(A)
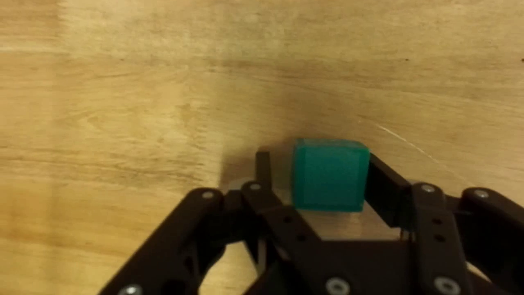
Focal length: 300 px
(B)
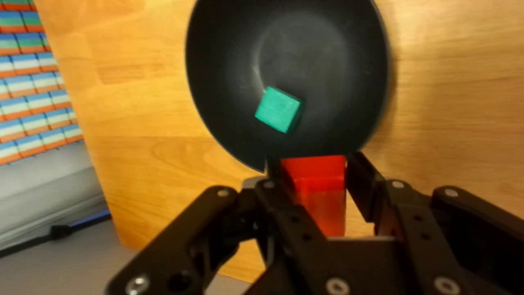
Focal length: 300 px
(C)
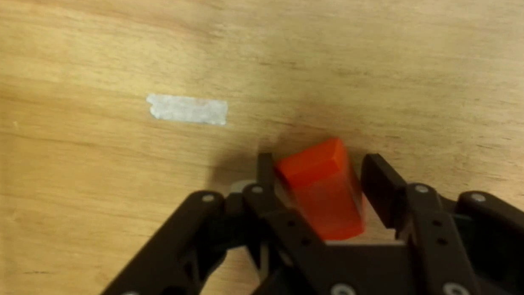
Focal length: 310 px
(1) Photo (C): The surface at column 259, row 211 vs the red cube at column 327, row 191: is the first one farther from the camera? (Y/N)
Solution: N.
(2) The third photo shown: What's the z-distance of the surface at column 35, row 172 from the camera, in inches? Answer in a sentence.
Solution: The camera is 7.1 inches from the surface at column 35, row 172.
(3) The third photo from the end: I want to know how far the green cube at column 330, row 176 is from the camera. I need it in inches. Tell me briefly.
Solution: Looks like 5.6 inches.
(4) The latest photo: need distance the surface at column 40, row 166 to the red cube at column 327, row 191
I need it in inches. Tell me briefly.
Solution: Roughly 6.3 inches in a straight line.
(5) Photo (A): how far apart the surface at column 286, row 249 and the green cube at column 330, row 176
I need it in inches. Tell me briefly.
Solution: Looks like 2.6 inches.
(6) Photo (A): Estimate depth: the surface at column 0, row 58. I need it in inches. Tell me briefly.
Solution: Roughly 6.8 inches from the viewpoint.
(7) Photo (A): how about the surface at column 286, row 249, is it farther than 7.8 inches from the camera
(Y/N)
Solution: N.
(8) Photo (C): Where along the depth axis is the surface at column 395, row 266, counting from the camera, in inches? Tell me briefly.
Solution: Approximately 3.4 inches.
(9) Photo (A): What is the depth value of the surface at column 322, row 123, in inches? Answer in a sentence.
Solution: That's 6.4 inches.
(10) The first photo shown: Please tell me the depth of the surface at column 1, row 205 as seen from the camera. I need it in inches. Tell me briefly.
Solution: Around 7.4 inches.
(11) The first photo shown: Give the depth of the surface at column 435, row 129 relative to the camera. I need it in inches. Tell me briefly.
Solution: 6.3 inches, roughly.
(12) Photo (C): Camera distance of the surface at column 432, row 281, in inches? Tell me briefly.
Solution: Estimated at 2.8 inches.
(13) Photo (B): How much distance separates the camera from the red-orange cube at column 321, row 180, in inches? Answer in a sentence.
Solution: I'd say 5.7 inches.
